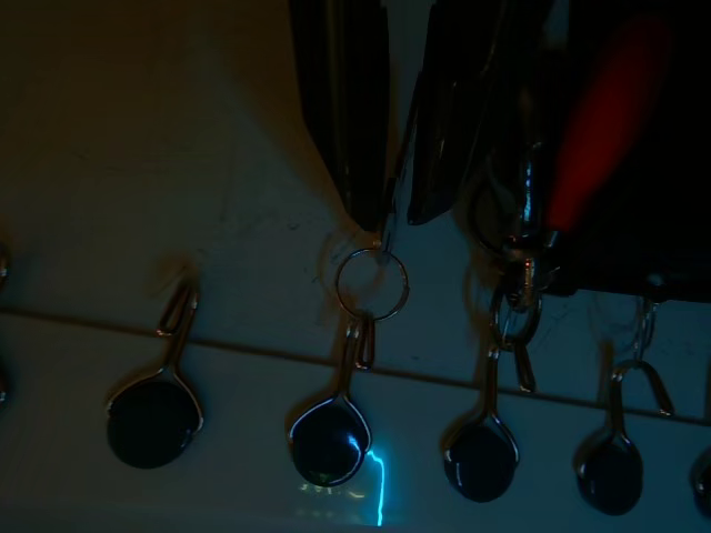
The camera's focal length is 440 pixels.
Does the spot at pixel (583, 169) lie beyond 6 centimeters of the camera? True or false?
True.
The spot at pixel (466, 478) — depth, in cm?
11.2
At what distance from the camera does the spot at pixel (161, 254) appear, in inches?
4.0
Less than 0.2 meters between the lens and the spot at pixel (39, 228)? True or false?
True.
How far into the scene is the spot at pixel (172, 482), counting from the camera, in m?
0.102
